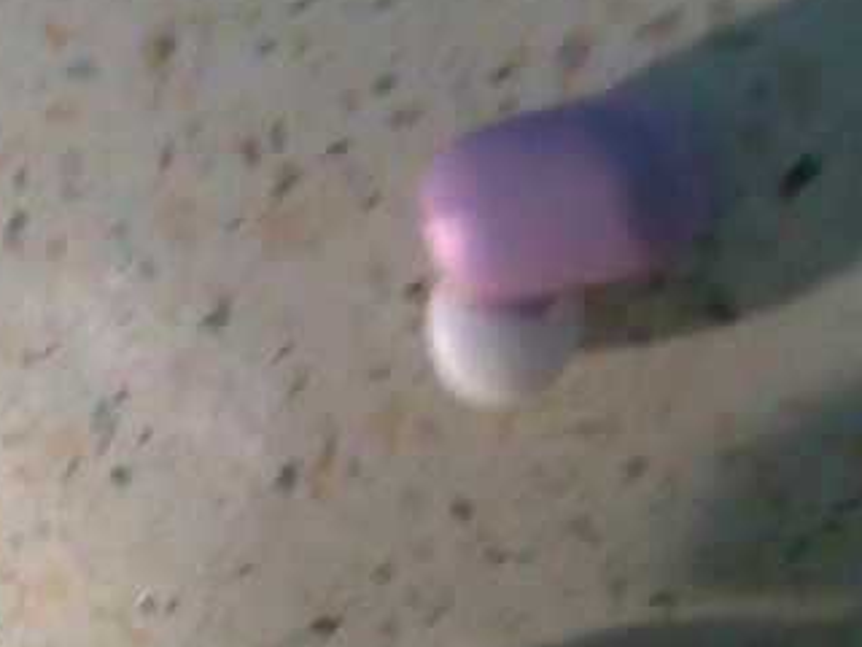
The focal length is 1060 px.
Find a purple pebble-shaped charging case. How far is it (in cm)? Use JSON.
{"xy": [583, 192], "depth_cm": 7.5}
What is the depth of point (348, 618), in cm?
10.4
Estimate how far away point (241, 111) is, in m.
0.10
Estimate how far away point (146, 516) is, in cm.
11.0
